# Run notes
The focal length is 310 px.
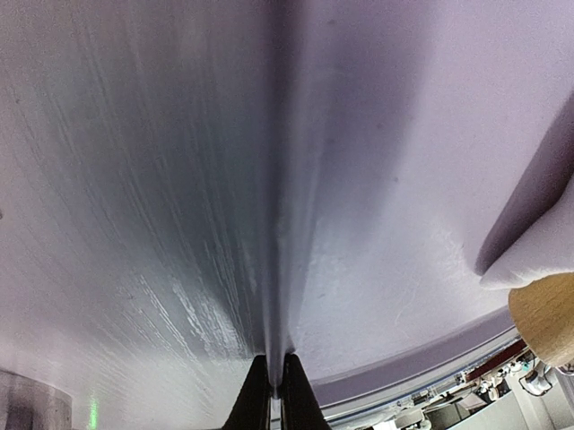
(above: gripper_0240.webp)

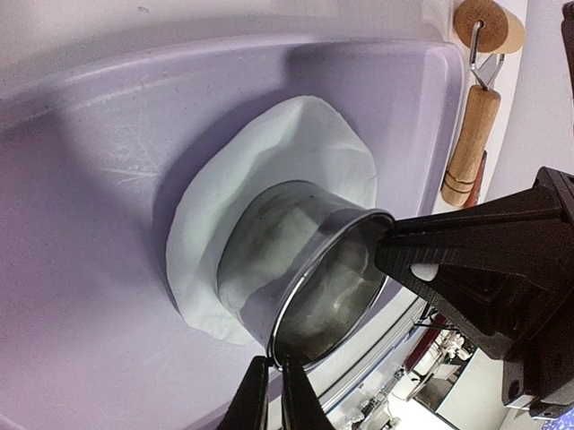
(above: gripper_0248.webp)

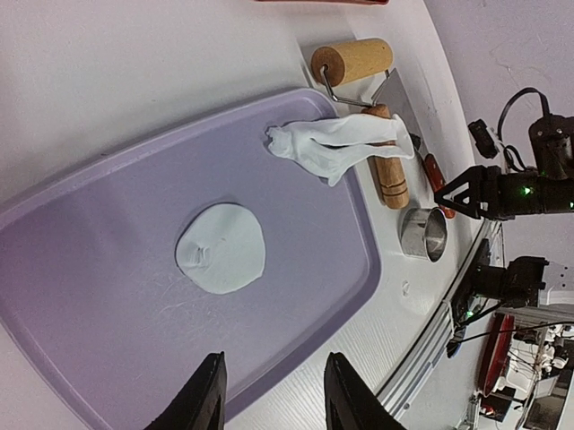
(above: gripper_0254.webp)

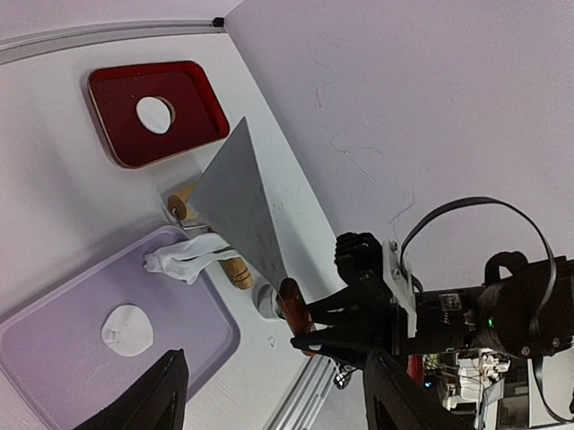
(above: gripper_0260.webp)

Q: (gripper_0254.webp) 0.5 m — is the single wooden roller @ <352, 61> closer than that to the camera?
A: yes
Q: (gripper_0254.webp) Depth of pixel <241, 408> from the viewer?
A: approximately 0.223 m
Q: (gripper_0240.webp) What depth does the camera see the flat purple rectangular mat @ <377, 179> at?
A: approximately 0.047 m
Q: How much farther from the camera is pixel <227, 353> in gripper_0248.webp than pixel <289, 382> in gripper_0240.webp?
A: 0.072 m
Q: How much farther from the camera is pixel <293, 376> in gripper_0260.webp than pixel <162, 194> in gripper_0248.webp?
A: 0.446 m
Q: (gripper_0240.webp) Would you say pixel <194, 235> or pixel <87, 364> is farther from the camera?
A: pixel <87, 364>
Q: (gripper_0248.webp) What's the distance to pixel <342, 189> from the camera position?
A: approximately 0.133 m
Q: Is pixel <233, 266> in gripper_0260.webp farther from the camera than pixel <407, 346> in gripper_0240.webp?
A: yes
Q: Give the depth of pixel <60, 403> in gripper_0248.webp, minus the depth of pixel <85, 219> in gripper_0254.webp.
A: -0.079 m
